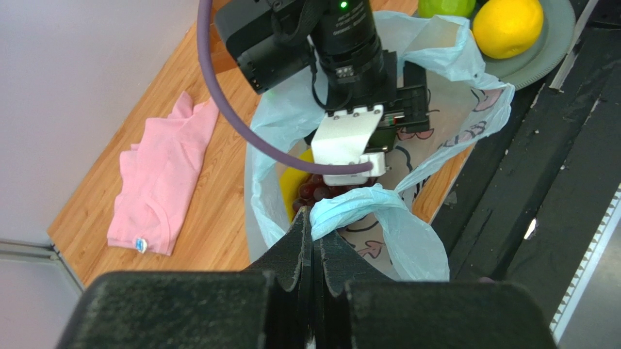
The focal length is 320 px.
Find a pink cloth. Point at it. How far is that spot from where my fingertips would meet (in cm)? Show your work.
Where the fingertips would meet: at (313, 217), depth ≈ 14.9 cm
Pink cloth: at (160, 161), depth ≈ 61.1 cm
Forward = object depth − fingertip depth = 61.1 − 14.9 = 46.2 cm
Right of the fingertips ≈ -30.0 cm
Down from the fingertips ≈ -5.0 cm
Distance = √(forward² + right² + down²) = √(46.2² + (-30.0)² + (-5.0)²) = 55.3 cm
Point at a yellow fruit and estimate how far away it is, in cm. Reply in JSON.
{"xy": [507, 23], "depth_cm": 37.5}
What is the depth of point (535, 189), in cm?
37.4
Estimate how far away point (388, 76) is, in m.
0.302
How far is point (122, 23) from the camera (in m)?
0.658
